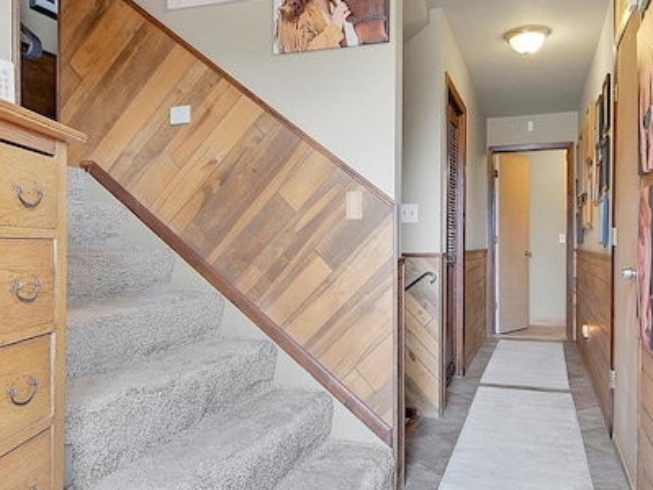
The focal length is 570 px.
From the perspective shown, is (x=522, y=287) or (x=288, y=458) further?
(x=522, y=287)

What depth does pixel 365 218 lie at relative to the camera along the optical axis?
242 centimetres

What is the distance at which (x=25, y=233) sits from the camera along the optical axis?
108 centimetres

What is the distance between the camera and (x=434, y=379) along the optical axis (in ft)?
11.9

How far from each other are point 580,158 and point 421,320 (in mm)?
2935

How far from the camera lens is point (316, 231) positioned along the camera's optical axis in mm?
2485

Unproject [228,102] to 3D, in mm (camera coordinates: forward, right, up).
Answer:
(2600, -453, 653)

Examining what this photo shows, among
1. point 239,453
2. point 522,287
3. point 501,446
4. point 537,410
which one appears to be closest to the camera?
point 239,453

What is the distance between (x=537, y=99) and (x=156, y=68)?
14.2 feet

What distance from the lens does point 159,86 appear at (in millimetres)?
2701

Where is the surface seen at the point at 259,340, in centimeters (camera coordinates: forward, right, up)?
(251, -30, -42)

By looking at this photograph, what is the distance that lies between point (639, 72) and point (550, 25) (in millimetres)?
1851

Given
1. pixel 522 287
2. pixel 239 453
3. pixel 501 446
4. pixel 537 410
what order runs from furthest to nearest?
pixel 522 287, pixel 537 410, pixel 501 446, pixel 239 453

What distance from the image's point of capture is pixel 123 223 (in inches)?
104

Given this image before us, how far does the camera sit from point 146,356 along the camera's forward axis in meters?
2.09

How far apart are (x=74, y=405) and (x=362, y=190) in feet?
4.62

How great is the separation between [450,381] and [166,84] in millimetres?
3049

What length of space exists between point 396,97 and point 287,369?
1.25 m

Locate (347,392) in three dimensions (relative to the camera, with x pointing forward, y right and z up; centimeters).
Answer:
(243, 8, -62)

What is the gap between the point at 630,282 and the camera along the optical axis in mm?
2557

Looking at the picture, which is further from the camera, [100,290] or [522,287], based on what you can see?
[522,287]

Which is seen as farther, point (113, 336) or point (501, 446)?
point (501, 446)

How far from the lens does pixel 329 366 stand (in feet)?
8.07
